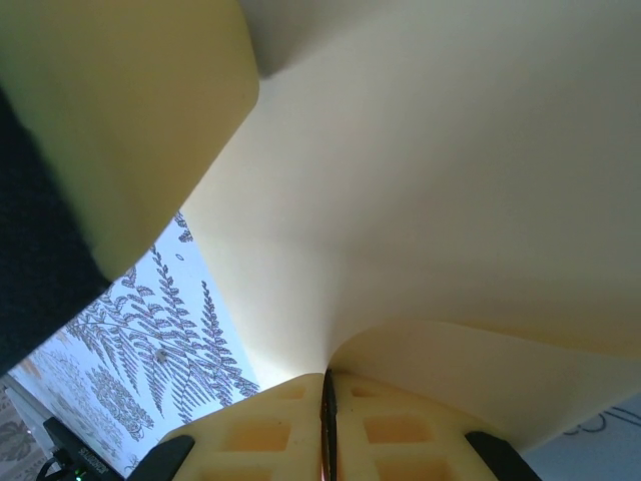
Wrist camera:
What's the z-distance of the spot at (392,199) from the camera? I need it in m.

~0.063m

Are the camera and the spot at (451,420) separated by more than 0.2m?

no

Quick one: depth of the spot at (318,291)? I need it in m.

~0.082m

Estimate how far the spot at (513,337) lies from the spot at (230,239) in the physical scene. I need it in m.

~0.063m

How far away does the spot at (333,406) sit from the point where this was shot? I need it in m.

~0.072m

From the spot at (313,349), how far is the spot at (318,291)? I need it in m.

~0.018m

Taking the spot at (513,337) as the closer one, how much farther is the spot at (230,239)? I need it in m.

~0.032m

